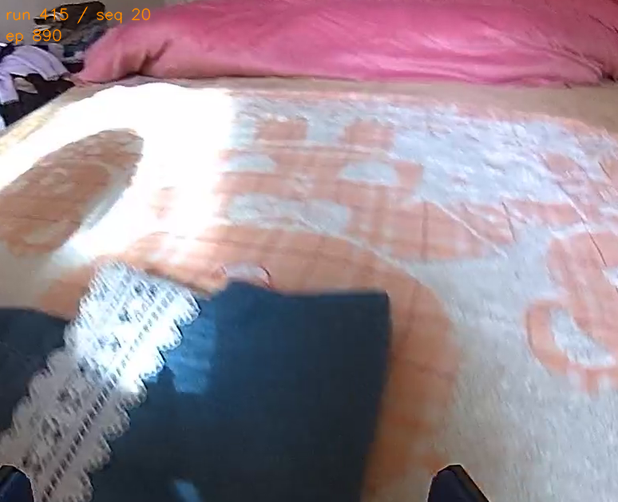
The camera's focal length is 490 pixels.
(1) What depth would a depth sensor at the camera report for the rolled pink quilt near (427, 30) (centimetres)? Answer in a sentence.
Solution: It's roughly 78.7 centimeters from the lens.
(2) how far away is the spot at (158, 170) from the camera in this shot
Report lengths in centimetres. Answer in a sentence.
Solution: It's roughly 52.8 centimeters from the lens.
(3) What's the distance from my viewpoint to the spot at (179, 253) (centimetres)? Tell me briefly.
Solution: 37.9 centimeters, roughly.
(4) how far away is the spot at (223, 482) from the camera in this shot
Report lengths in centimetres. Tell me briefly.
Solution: Estimated at 19.5 centimeters.
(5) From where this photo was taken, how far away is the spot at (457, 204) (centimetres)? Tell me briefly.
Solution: Looks like 41.5 centimeters.
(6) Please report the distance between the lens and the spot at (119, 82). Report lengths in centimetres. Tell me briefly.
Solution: Somewhere near 101.5 centimeters.
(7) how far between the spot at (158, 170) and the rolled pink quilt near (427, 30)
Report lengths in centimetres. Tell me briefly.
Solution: Just about 54.8 centimeters.
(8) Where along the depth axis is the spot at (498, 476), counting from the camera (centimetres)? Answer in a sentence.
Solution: The spot at (498, 476) sits about 19.7 centimeters away.
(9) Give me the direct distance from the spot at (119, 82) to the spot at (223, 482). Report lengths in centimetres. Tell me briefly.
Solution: Somewhere around 103.1 centimeters.
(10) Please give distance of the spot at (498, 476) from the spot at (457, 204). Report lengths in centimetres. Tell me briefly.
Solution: Roughly 26.2 centimeters in a straight line.
